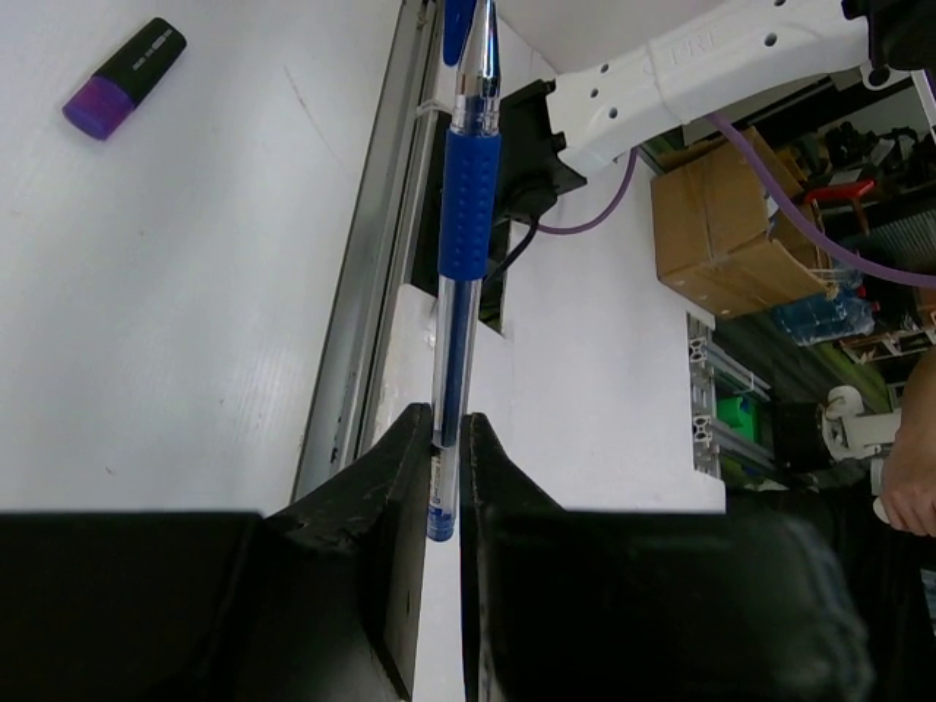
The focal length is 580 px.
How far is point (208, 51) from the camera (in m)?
0.42
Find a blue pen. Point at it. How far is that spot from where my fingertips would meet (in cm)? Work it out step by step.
Where the fingertips would meet: at (444, 420), depth ≈ 14.9 cm
Blue pen: at (473, 145), depth ≈ 10.8 cm
Forward = object depth − fingertip depth = 10.8 − 14.9 = -4.1 cm
Right of the fingertips ≈ 0.7 cm
Down from the fingertips ≈ -5.6 cm
Straight-line distance = √(forward² + right² + down²) = √((-4.1)² + 0.7² + (-5.6)²) = 7.0 cm
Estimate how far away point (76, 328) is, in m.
0.32
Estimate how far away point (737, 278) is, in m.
0.80
